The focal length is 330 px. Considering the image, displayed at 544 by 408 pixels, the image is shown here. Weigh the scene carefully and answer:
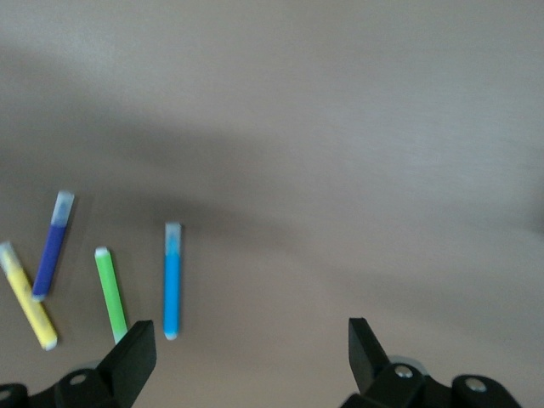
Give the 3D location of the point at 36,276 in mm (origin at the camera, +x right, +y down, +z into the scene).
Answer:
(-266, 80, 364)

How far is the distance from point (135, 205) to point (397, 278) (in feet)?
0.950

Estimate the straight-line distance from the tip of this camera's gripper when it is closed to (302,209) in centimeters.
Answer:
18.9

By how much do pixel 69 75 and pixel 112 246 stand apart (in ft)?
0.593

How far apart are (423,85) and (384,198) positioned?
0.113 m

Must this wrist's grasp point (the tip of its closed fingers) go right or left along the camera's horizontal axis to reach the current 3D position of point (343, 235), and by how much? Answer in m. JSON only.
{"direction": "right", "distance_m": 0.083}

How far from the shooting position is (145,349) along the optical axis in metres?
0.139

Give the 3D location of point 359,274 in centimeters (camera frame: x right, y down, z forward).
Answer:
(9.2, 7.4, 35.1)

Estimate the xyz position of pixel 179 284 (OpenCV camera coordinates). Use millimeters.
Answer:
(-105, 88, 367)

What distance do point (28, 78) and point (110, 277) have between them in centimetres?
21.9

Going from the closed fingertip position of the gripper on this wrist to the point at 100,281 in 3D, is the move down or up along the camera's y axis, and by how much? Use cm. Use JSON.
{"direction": "down", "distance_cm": 2.4}

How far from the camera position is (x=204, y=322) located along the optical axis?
37.5cm

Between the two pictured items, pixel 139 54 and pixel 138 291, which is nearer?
pixel 139 54

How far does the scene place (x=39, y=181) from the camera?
1.147 ft

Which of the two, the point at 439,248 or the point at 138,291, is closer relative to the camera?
the point at 439,248

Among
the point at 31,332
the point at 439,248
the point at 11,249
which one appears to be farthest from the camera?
the point at 31,332

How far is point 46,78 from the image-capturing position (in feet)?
1.072

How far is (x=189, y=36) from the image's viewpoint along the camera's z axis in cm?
31.4

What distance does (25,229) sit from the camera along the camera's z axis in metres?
0.362

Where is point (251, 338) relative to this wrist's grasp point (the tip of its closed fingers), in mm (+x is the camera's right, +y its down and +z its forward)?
(-15, 93, 211)

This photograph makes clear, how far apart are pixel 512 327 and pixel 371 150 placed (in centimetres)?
24.7

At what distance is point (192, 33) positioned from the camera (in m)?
0.313

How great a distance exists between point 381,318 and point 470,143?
0.664ft

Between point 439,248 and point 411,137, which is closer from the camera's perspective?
point 411,137

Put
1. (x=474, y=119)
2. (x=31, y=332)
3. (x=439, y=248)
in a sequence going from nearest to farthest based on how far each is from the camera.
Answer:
(x=474, y=119) → (x=439, y=248) → (x=31, y=332)

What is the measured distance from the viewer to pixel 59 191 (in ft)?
1.149

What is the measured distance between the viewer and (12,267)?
36.4 centimetres
